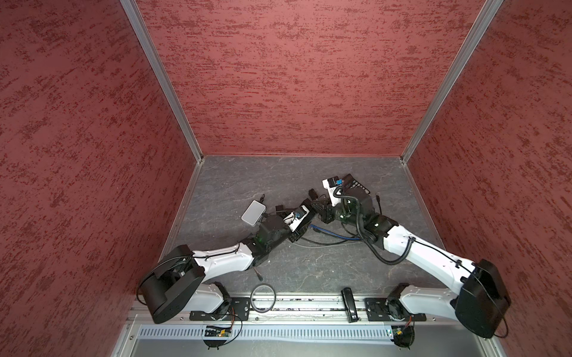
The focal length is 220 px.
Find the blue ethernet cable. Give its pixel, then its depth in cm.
(325, 231), 94.7 cm
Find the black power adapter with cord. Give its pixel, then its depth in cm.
(267, 215), 98.5 cm
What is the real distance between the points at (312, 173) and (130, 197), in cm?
79.8
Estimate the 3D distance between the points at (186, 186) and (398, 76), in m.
1.15
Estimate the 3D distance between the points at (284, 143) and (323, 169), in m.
0.26
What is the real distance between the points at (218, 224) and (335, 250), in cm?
52.1
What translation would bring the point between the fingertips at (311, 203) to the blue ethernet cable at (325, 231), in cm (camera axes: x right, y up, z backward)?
7.4, -14.0, -16.2
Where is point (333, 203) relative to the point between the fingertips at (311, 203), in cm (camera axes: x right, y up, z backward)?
6.4, 1.1, 9.4
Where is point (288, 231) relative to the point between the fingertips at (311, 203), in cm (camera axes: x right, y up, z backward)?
-8.2, -8.5, 6.0
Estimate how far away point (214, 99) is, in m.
1.00
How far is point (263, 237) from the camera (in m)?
0.64
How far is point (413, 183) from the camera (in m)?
1.20
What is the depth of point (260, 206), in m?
0.99
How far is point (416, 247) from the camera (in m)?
0.51
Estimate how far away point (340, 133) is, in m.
1.15
